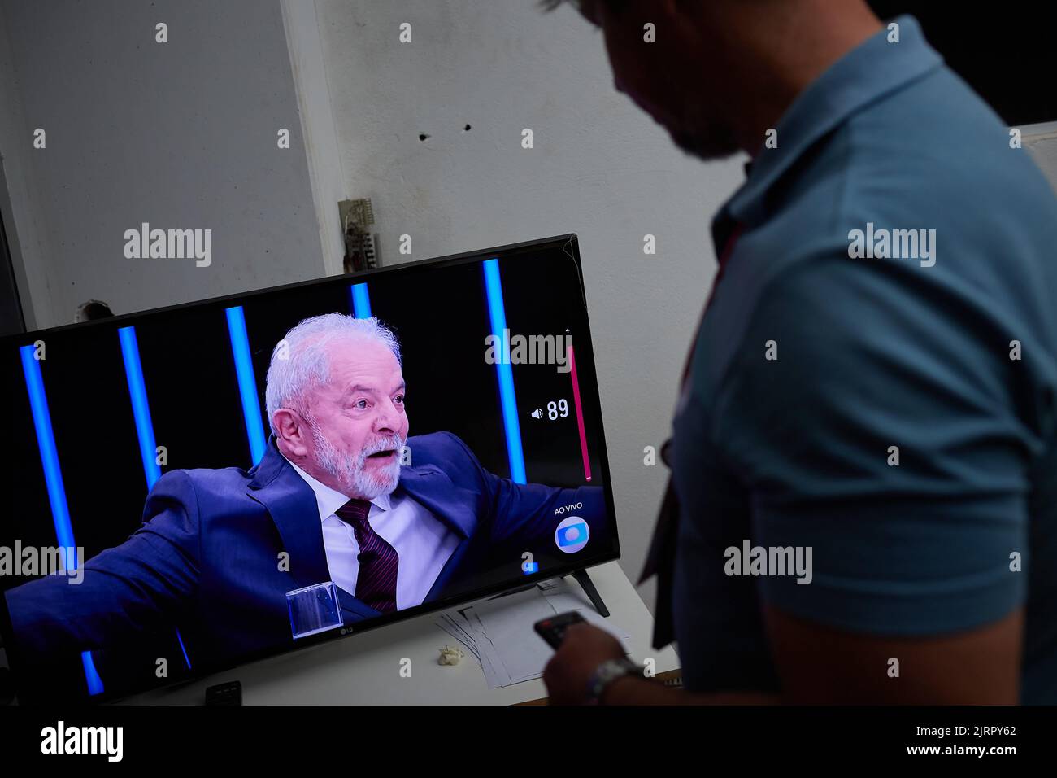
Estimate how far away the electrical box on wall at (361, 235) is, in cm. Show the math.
Edge pixels: (355, 198), (361, 272)
Actual span ≈ 15.6 cm
Span in the image = √((361 - 355)² + (272 - 198)²) = 74 px
Focal length ≈ 790 px
Distance from the camera = focal length · actual span / span in the image = 790 · 15.6 / 74 = 166.5 cm
